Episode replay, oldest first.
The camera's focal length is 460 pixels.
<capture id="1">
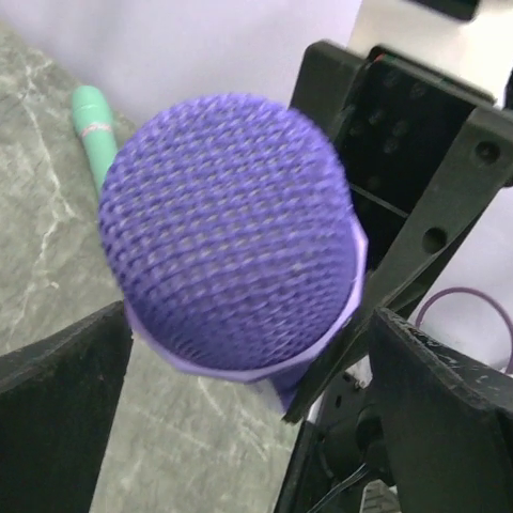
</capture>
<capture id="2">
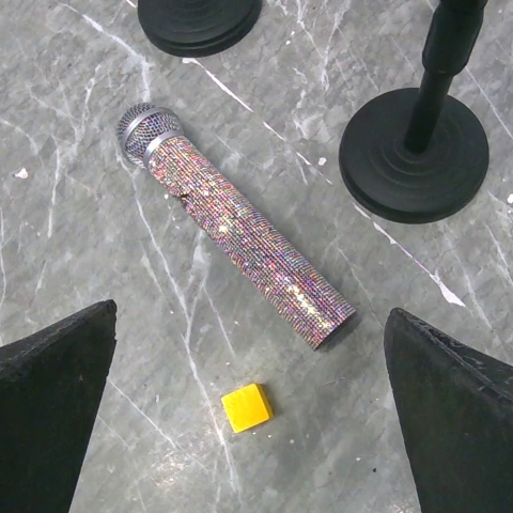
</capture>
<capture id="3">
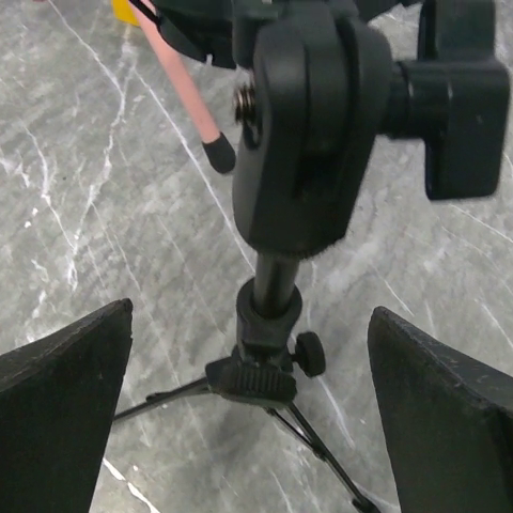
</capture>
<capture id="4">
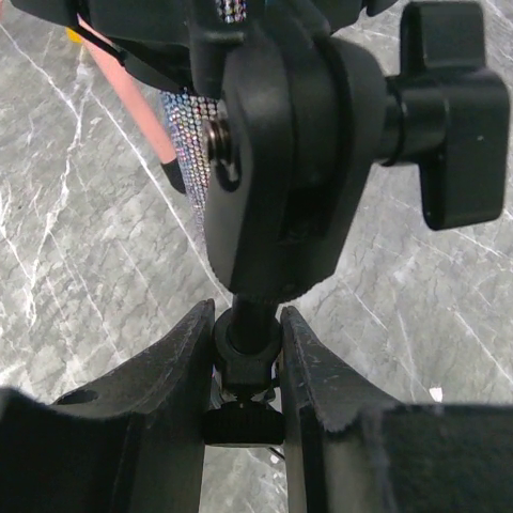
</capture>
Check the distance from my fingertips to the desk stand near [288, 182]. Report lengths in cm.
8.6 centimetres
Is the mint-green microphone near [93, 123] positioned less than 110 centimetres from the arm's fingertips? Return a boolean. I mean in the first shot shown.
true
